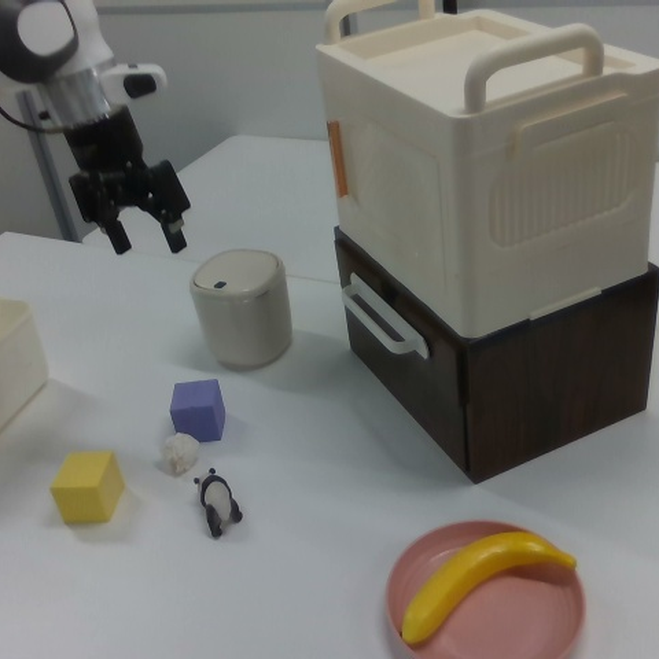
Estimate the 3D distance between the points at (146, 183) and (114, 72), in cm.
12.6
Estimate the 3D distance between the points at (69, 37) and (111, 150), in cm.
12.8
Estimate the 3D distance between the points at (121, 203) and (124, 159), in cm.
6.4
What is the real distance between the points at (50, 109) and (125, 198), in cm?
12.3
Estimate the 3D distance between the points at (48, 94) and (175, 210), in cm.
17.3
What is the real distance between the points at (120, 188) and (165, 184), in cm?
5.7
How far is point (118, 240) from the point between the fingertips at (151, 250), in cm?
4.7
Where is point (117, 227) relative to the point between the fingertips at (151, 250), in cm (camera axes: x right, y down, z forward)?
-4.4, -2.9, 1.2
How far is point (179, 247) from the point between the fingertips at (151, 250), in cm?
5.4
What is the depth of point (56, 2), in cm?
79.0
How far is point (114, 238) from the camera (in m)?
0.992
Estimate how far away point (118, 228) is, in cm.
99.7
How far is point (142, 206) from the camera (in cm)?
92.4
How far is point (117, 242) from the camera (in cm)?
99.6
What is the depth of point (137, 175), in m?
0.910
